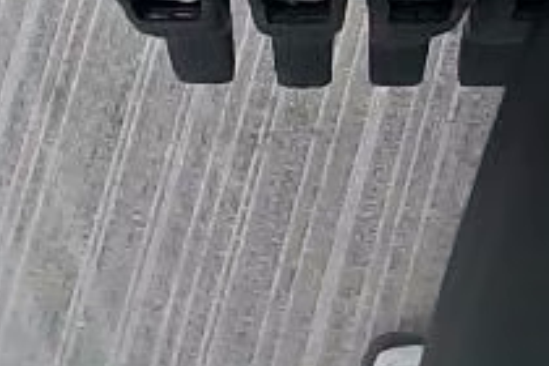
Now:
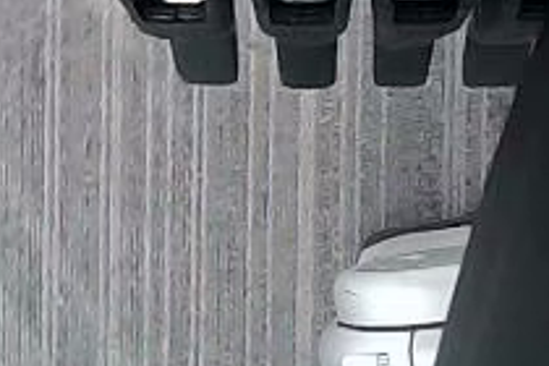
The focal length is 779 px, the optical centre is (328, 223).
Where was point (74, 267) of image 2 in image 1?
[102, 295]
